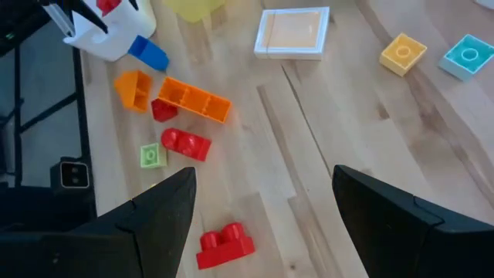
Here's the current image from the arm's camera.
To push the teal block near (468,56) toward the green block near (153,157), should I put my hand on the left or right side of the teal block near (468,56), as seen from the camera?

right

In a mirror-image copy of the picture, is the flat white card pack farther left than the long orange block near (195,100)?

yes

Is the teal block near (468,56)'s pixel x-coordinate less than half the image width?

no

If the screen darkens row by row starting at the bottom, which of the yellow block near (402,53) or the green block near (153,157) goes dark first?

the green block

Between the flat white card pack and the long orange block near (195,100), which has the smaller pixel column number, counting from the image's left edge: the long orange block near (195,100) or the flat white card pack?

the long orange block

Which way should the camera pan to push the yellow block near (402,53) further from the centre of the view, left or right?

left

